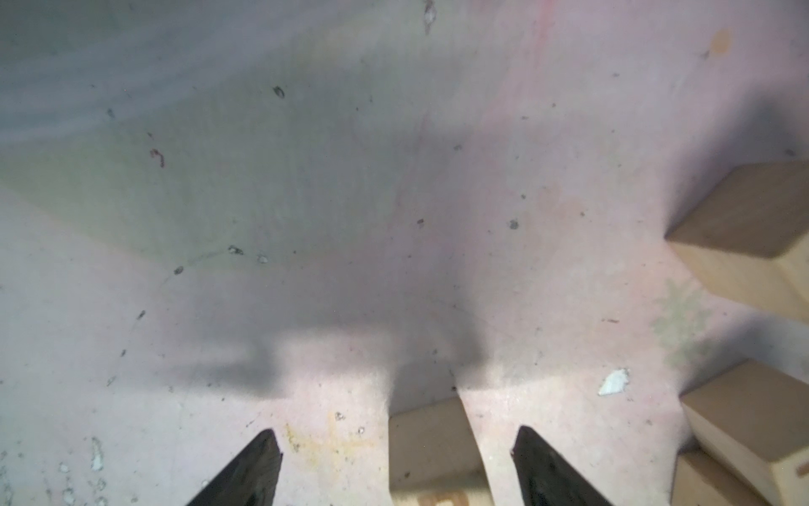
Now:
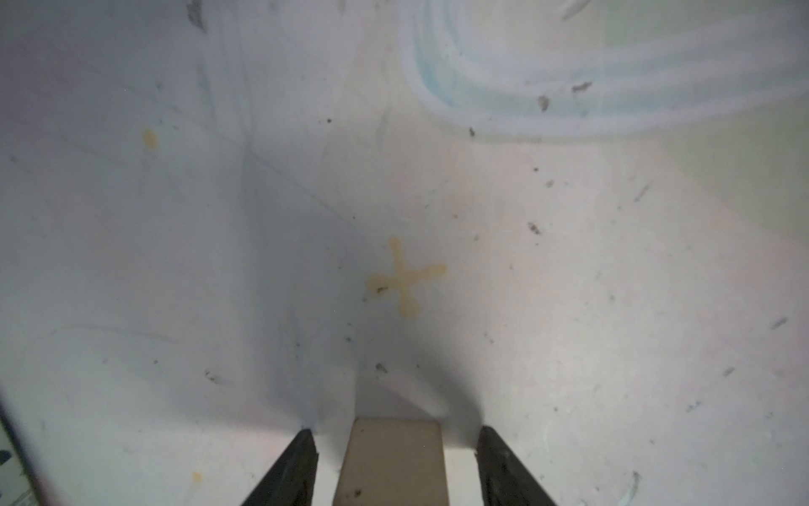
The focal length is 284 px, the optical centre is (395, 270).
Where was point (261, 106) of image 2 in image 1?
out of view
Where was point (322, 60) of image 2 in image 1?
out of view
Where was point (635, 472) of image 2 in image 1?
[75, 438]
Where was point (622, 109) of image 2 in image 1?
out of view
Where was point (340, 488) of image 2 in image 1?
moved
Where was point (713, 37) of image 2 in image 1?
out of view
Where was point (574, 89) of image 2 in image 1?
out of view
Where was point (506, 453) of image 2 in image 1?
on the gripper
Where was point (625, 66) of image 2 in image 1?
out of view
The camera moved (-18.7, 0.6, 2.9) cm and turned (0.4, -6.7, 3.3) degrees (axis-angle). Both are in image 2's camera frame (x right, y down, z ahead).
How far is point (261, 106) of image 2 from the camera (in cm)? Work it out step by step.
Match in image 1: out of view, so can't triangulate
Depth by eye ≈ 7.5 cm
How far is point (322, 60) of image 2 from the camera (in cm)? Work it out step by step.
Match in image 1: out of view, so can't triangulate
Depth by eye ≈ 7.1 cm
